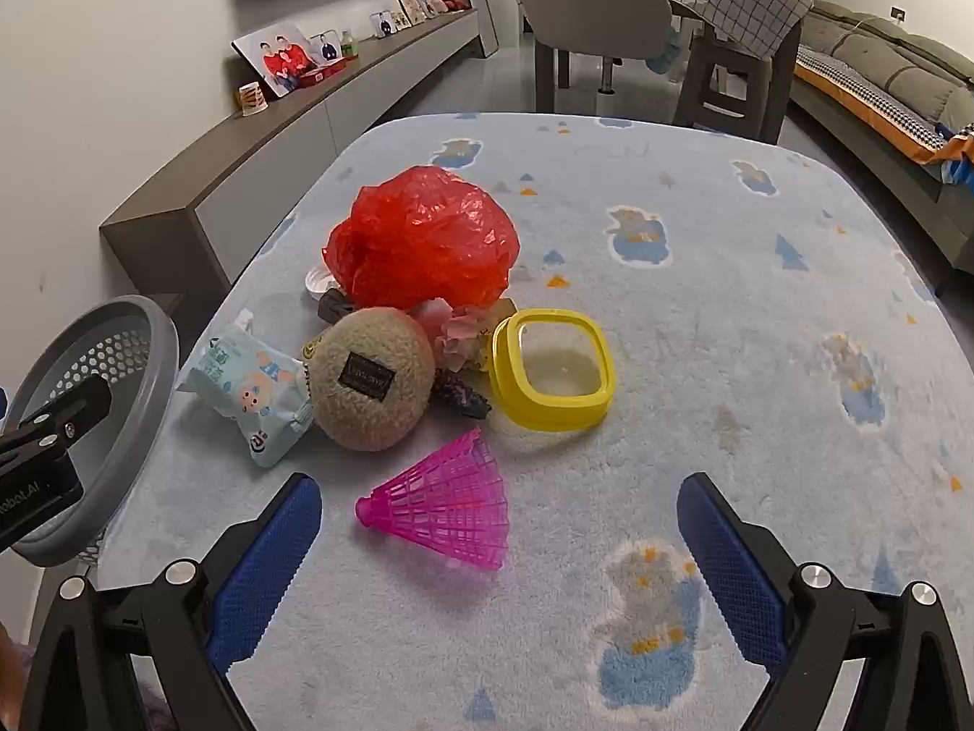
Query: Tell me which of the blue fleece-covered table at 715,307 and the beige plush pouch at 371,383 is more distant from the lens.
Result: The blue fleece-covered table
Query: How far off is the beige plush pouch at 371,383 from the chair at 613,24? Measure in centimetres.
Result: 98.9 centimetres
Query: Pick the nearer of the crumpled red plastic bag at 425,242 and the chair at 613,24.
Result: The crumpled red plastic bag
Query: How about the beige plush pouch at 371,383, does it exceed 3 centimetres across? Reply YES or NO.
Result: YES
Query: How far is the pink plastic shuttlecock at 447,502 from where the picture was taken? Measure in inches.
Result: 8.1 inches
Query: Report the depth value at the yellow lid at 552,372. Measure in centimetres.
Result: 26.5 centimetres
